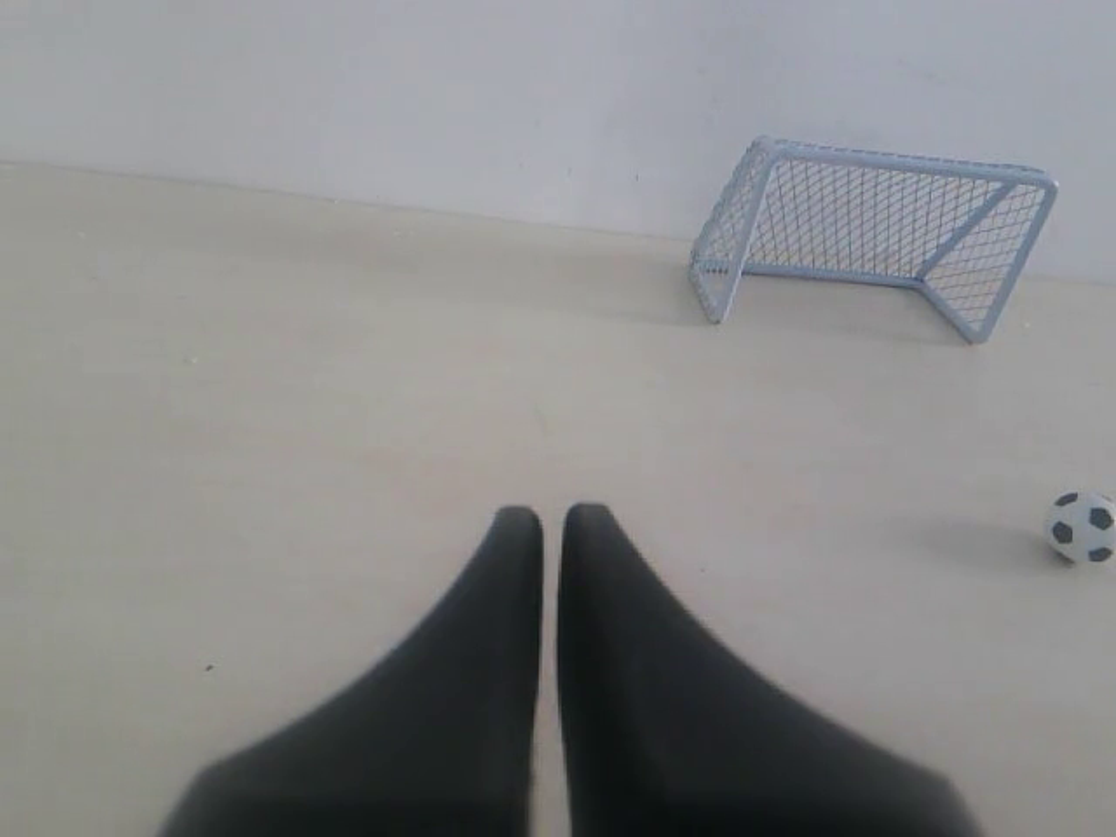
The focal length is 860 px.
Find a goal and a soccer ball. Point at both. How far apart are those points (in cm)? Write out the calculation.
Goal: at (935, 227), depth ≈ 66.7 cm
Soccer ball: at (1083, 518), depth ≈ 40.4 cm
Offset in the image plane ≈ 18.8 cm
Depth offset = 66.7 − 40.4 = 26.3 cm
Distance = √(offset in the image plane² + depth offset²) = √(18.8² + 26.3²) = 32.3 cm
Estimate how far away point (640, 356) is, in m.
0.544
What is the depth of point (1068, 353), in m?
0.629
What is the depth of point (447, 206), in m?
0.708
